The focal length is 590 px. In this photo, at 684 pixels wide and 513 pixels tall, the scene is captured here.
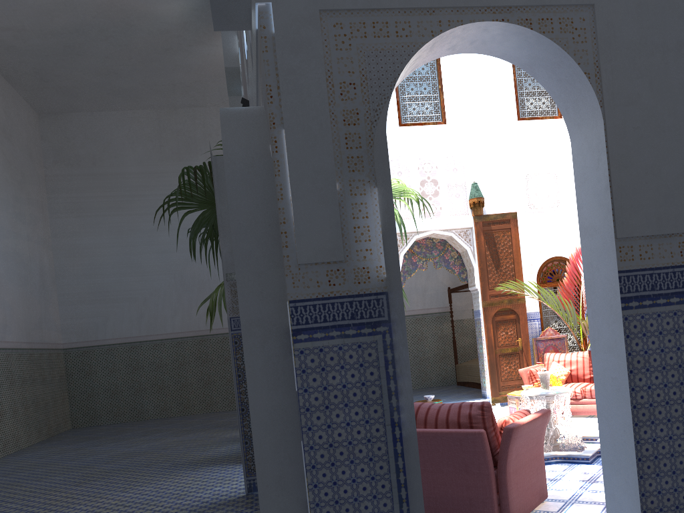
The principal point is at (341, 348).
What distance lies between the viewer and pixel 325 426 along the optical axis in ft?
5.80

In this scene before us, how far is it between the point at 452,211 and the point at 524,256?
1.15 meters

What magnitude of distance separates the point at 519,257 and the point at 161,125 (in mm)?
6338

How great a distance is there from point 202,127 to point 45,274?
355 centimetres

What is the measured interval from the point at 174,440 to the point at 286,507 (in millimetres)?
5521

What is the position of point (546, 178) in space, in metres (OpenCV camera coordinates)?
(2.76, -2.29, 7.89)

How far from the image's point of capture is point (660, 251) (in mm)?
1925

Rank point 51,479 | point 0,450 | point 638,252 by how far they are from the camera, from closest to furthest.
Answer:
point 638,252
point 51,479
point 0,450

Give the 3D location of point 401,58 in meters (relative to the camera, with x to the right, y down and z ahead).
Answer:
(0.18, -0.90, 1.80)

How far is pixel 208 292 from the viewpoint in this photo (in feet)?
32.7

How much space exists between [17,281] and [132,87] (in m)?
3.47

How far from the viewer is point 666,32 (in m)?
1.92

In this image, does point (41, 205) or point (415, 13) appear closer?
point (415, 13)

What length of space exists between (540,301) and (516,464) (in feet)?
17.2

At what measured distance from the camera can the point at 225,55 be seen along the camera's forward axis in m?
5.55

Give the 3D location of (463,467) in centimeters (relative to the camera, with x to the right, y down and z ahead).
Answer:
(63, 62, 304)

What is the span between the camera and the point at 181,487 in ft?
14.4

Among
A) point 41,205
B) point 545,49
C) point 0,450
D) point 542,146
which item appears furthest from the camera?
point 41,205

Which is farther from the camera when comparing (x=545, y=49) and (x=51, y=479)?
(x=51, y=479)

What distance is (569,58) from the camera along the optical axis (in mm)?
1697

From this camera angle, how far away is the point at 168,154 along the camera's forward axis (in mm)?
9878

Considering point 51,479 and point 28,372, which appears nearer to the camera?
point 51,479

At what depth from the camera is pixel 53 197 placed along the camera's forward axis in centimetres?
962
